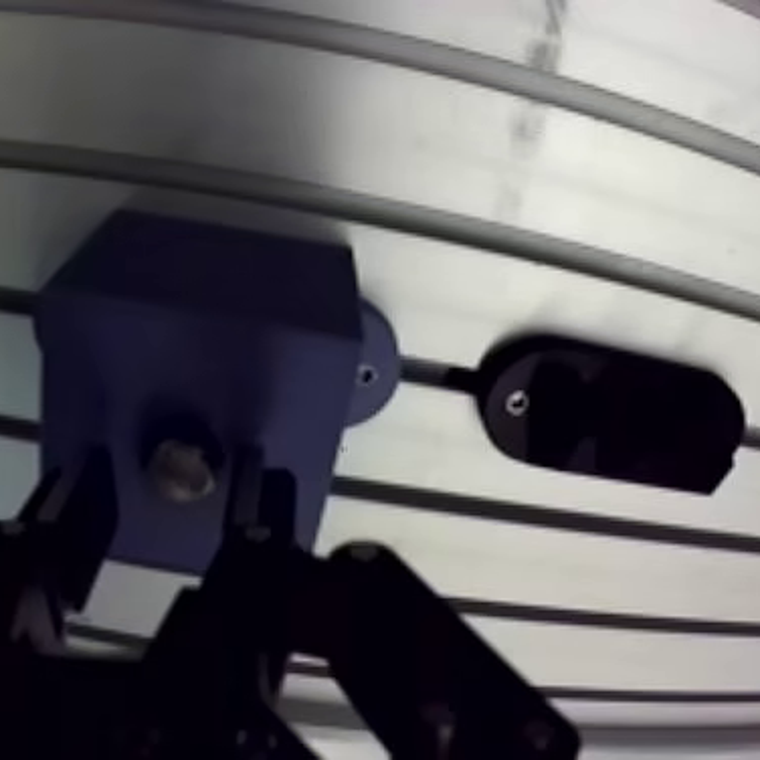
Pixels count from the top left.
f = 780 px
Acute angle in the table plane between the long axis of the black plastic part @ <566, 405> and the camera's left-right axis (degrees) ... 3
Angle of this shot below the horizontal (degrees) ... 62
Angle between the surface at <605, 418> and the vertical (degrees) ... 57
